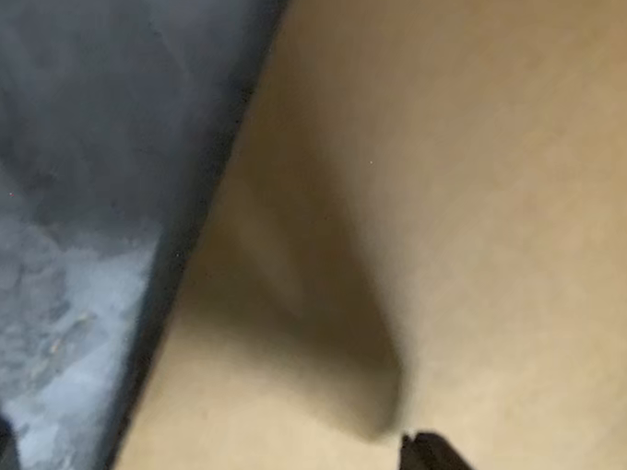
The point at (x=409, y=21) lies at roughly 8 centimetres from the camera.
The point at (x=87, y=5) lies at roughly 6 centimetres from the camera.
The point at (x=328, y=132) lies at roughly 8 centimetres from the camera.
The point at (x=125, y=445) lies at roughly 10 centimetres from the camera.
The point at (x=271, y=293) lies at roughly 9 centimetres from the camera.
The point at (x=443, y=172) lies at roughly 9 centimetres from the camera.
